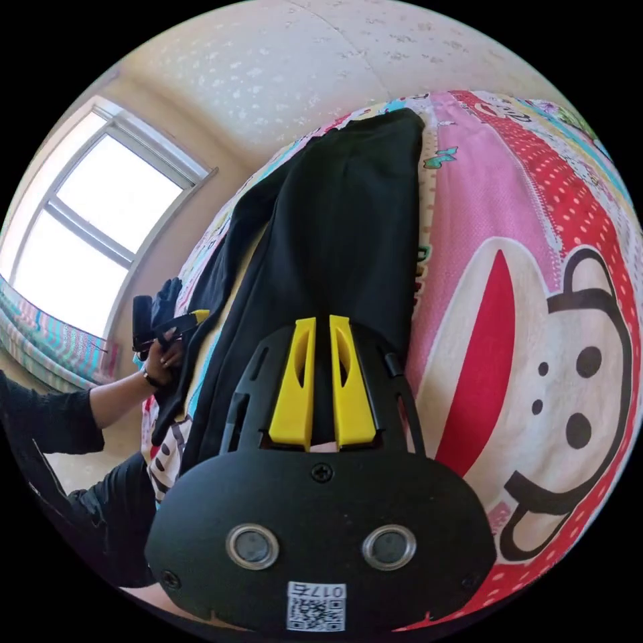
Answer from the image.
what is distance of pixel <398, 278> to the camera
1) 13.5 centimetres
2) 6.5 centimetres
1)
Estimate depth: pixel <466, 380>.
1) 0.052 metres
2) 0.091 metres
2)
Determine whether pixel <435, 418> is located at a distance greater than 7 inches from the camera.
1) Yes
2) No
2)
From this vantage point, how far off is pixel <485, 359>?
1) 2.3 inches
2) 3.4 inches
2)
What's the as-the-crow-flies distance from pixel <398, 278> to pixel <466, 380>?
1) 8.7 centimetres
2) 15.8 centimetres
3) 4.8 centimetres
1)
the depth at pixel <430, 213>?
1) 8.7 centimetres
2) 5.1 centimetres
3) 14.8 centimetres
3)
